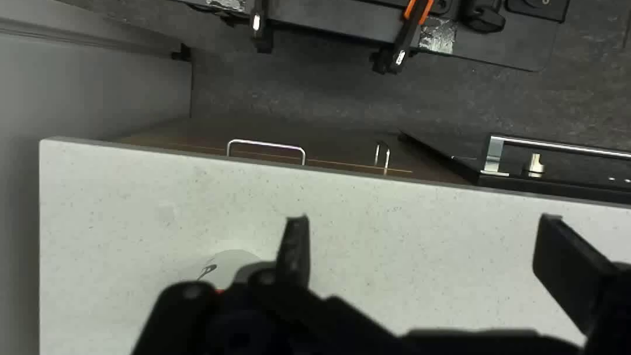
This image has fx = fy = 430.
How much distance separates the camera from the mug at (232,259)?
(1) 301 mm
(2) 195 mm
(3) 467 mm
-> (3)
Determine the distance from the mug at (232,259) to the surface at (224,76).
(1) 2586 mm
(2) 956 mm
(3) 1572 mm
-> (2)
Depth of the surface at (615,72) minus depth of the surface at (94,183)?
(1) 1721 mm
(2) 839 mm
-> (2)
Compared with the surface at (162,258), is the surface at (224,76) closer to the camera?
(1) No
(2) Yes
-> (1)
